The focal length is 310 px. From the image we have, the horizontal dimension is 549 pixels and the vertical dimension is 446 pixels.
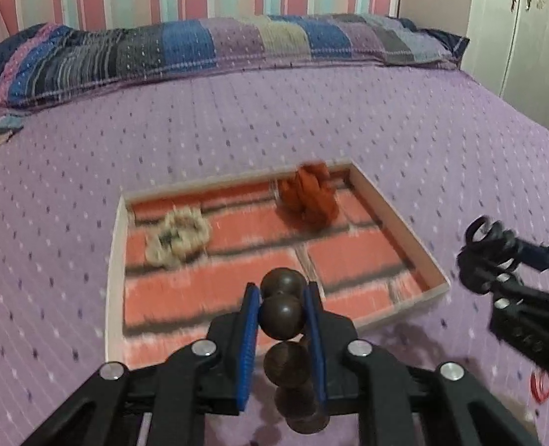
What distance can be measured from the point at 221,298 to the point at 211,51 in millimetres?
838

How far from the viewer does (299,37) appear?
90.8 centimetres

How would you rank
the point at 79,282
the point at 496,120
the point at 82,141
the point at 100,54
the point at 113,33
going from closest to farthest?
the point at 79,282
the point at 82,141
the point at 496,120
the point at 100,54
the point at 113,33

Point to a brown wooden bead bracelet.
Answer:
(280,317)

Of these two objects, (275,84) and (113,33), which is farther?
(113,33)

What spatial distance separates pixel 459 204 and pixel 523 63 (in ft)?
5.092

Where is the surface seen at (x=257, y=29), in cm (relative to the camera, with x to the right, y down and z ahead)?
(-6.0, -65.4, 88.7)

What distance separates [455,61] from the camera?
1089mm

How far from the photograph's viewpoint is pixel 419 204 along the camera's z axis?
1.367 ft

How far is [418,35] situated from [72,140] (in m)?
1.464

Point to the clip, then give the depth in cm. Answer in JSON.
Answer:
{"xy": [485, 244], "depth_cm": 17.4}

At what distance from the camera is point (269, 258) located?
340mm

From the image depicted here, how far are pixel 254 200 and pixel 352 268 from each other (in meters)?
0.163

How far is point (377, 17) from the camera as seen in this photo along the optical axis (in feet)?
4.147

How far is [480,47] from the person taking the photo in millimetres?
1048

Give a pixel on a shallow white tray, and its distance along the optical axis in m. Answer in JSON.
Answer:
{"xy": [393, 214], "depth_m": 0.354}

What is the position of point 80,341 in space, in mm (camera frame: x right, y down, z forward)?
(-196, 122, 247)

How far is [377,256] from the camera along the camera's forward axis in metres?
0.342

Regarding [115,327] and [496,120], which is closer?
[115,327]

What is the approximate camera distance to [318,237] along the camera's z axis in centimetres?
36.4
